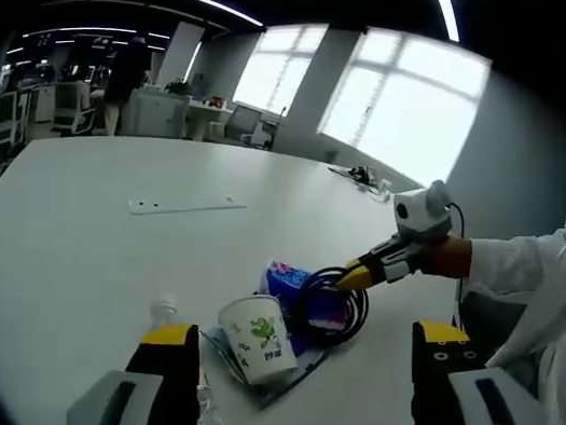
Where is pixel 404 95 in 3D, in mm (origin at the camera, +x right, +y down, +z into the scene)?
(1334, -1360, 2057)

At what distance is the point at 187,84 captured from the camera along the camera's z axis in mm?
2943

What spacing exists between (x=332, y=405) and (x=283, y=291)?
0.169 meters

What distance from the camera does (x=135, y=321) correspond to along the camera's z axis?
0.203 meters

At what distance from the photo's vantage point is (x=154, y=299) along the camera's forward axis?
0.245 metres

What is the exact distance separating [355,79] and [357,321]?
3.017 meters

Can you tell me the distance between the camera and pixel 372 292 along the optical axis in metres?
0.420

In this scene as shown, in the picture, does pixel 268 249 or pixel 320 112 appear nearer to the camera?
pixel 268 249

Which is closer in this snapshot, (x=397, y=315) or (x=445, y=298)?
(x=397, y=315)

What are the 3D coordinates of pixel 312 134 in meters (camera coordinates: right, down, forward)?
(0.381, -1.073, 2.964)

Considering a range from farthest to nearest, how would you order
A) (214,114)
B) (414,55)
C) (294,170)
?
(214,114), (414,55), (294,170)

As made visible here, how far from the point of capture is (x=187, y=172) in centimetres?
64.0

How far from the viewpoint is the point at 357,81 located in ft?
8.062

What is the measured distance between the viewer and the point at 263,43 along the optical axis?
3656 millimetres

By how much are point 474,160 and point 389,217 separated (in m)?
1.517

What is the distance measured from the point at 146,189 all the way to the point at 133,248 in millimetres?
216

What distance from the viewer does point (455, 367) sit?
0.051 m
